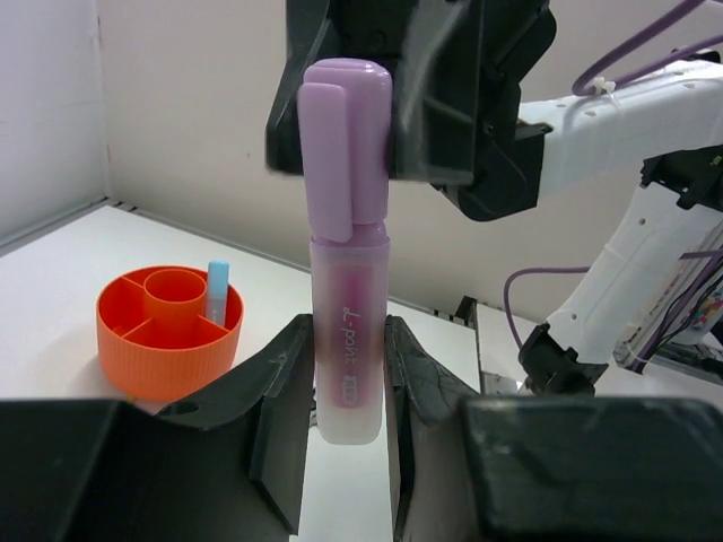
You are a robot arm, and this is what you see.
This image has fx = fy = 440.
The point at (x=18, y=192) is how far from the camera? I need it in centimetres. 67.2 cm
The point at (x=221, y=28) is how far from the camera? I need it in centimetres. 69.3 cm
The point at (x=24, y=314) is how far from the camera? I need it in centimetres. 52.5 cm
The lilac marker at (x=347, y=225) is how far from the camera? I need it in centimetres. 11.9 cm
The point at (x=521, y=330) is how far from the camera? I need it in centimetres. 80.5 cm
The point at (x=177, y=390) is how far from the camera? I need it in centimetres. 45.2 cm
